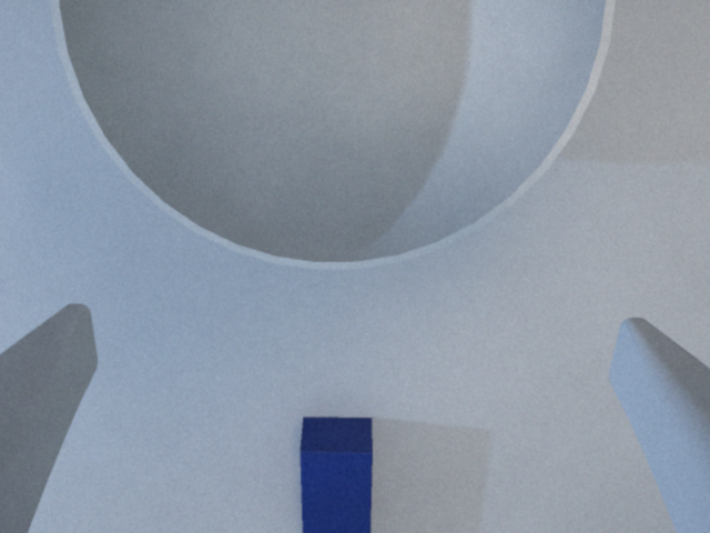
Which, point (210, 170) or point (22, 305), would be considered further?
point (22, 305)

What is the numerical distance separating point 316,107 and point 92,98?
94 mm

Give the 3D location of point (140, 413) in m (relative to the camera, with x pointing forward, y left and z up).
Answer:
(0.416, 0.110, -0.075)

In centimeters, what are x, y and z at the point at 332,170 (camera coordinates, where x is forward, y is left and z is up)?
(32.6, 0.9, 3.8)

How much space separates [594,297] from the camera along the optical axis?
38.2 cm

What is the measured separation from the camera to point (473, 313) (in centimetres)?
38.7

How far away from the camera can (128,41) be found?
291mm

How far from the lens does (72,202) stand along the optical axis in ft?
1.181

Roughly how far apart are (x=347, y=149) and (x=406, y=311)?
0.093 metres

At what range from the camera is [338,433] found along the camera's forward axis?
40.5 cm

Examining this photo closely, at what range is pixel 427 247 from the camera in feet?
0.966

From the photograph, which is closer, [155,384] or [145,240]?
[145,240]

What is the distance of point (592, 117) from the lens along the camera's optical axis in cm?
34.1

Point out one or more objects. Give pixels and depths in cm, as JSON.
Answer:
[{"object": "bowl", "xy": [333, 113], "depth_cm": 33.2}, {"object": "block", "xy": [336, 474], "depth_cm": 39.9}]

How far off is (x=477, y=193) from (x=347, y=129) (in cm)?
6.4

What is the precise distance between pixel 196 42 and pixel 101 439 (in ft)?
0.723

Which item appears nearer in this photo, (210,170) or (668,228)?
(210,170)

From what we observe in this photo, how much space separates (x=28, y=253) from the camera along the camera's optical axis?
1.221ft
